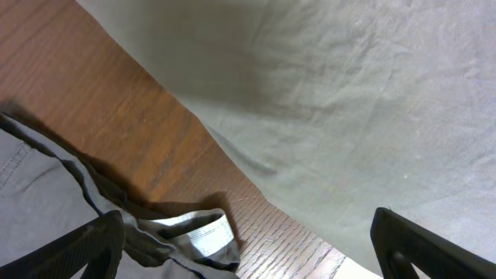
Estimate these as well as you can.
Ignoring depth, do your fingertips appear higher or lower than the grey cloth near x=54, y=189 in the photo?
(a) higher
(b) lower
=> b
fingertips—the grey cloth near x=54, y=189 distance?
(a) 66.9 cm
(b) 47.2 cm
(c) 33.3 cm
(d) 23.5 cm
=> d
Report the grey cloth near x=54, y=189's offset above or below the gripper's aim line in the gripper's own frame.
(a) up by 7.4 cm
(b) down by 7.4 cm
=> b
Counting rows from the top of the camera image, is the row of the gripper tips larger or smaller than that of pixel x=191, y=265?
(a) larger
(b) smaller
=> b
